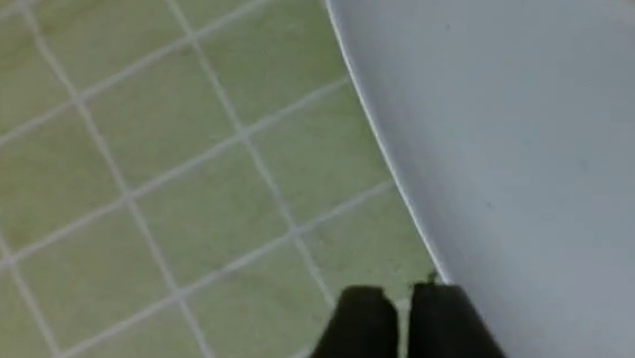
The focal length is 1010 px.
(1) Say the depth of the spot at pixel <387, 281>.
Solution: 35.7 centimetres
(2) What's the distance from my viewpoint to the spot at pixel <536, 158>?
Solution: 34.9 centimetres
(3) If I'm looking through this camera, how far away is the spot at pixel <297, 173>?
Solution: 36.0 centimetres
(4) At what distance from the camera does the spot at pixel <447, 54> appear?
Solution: 34.9 centimetres
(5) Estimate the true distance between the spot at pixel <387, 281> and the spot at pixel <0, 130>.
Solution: 14.9 centimetres
